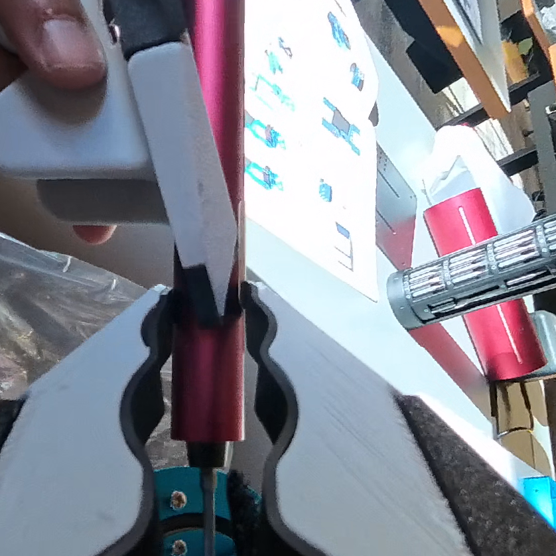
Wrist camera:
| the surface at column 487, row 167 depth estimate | 65.2 cm. |
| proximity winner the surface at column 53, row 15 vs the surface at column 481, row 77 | The surface at column 53, row 15. |
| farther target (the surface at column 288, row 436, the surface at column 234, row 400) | The surface at column 234, row 400. |
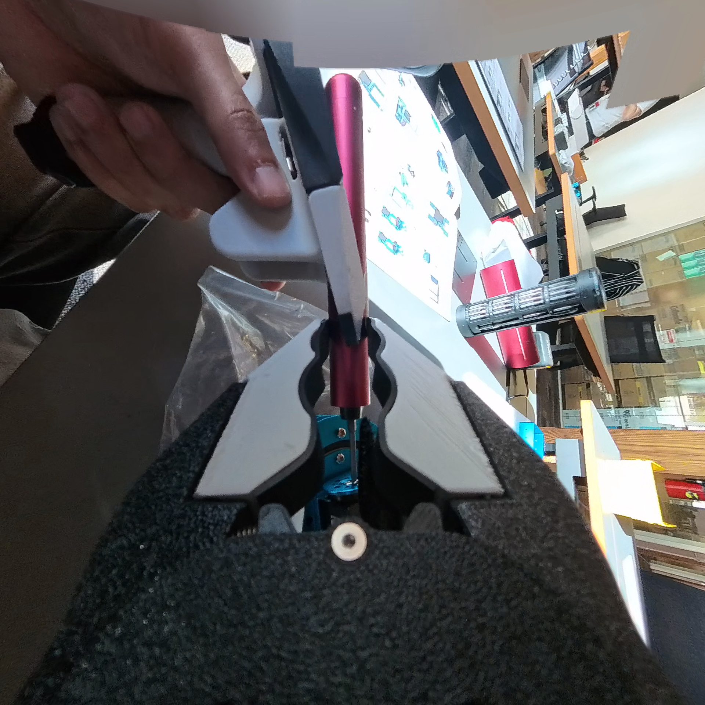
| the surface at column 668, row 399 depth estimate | 318.5 cm. |
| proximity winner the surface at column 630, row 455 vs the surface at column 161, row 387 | The surface at column 161, row 387. |
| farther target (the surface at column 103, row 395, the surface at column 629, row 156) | The surface at column 629, row 156. |
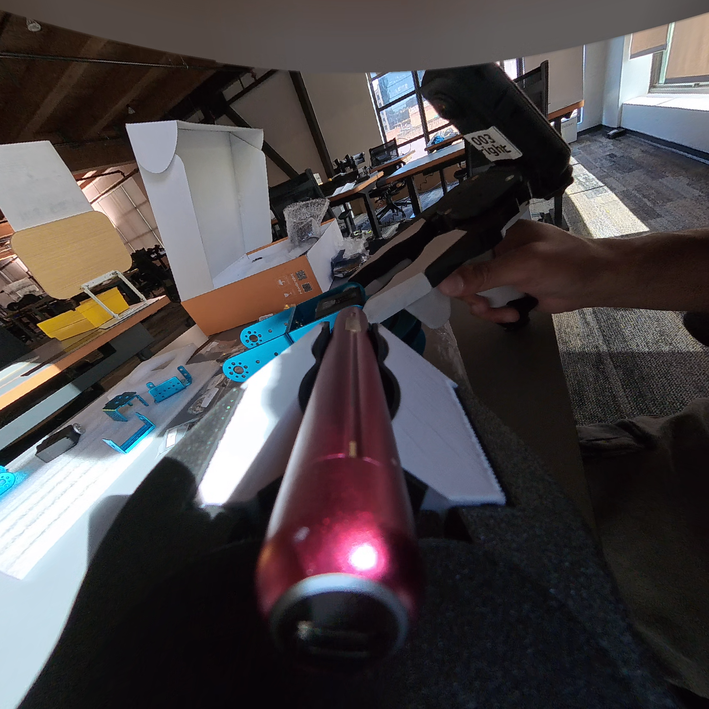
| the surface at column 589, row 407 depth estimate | 102.8 cm. |
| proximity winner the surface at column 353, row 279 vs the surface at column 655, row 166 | The surface at column 353, row 279. |
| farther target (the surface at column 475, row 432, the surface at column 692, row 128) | The surface at column 692, row 128. |
